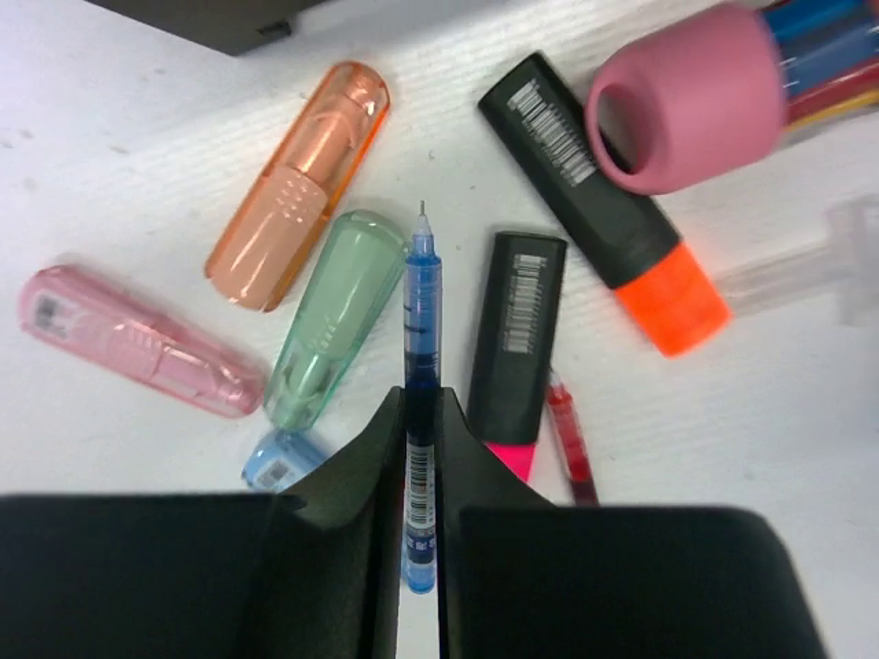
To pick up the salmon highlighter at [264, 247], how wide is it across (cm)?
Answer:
Approximately 2.4cm
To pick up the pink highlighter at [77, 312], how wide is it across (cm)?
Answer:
Approximately 2.5cm
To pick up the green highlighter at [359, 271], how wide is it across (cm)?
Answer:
Approximately 2.4cm
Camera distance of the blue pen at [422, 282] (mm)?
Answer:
Approximately 130mm
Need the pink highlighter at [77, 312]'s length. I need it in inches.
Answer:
Approximately 3.4in
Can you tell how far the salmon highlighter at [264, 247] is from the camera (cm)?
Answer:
Approximately 16.9cm
